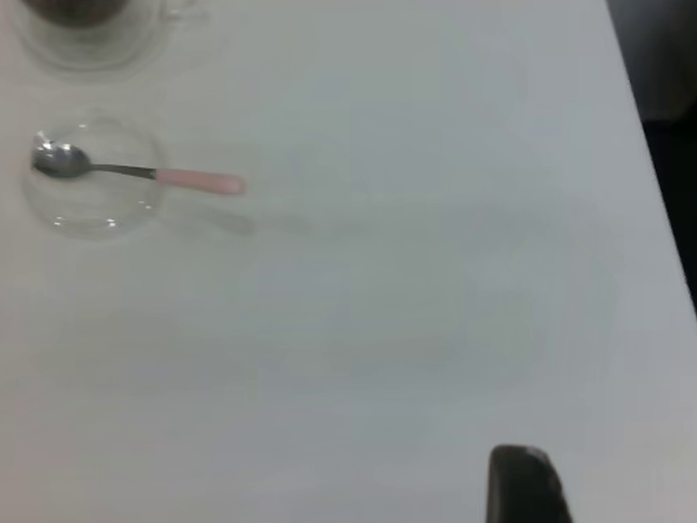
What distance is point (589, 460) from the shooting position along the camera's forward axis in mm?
461

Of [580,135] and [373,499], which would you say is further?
[580,135]

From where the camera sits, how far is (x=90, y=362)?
477 millimetres

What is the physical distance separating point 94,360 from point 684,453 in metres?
0.321

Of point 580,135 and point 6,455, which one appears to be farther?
point 580,135

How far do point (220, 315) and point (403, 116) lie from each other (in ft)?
0.594

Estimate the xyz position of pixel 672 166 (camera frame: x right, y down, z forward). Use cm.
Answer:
(30.6, -9.0, 83.2)

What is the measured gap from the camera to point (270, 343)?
1.597ft

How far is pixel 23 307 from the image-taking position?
0.491 metres

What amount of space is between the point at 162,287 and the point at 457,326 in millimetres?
171

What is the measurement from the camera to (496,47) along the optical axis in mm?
598

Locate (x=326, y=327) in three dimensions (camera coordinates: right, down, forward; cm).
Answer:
(-1.3, 3.8, 49.3)

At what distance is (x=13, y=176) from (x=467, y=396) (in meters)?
0.303

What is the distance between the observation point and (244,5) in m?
0.608

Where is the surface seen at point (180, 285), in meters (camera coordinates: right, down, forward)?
(-0.097, 0.014, 0.503)

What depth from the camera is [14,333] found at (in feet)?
1.588

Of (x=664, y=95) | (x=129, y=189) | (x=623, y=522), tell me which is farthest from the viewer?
(x=664, y=95)

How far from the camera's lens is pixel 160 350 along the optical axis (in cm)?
48.2

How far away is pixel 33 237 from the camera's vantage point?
513 millimetres

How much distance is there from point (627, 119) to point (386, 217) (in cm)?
17.7

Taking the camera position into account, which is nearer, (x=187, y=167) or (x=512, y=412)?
(x=512, y=412)

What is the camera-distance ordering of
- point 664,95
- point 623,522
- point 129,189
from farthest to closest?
point 664,95, point 129,189, point 623,522

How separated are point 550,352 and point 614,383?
1.49 inches
